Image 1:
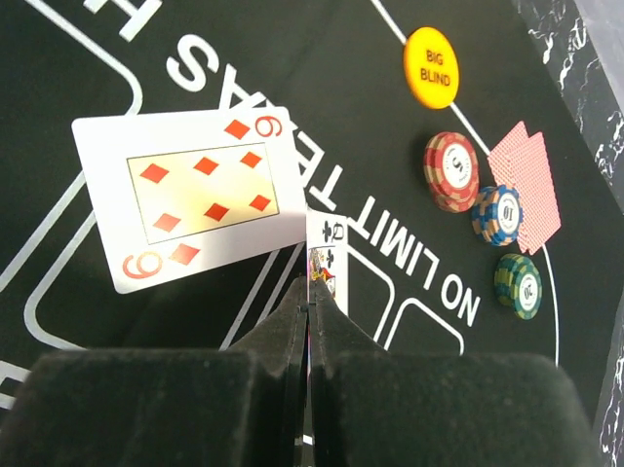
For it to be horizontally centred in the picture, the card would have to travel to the right.
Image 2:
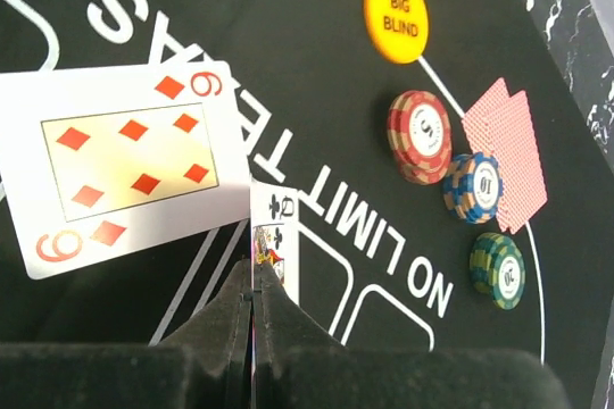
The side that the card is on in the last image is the left.
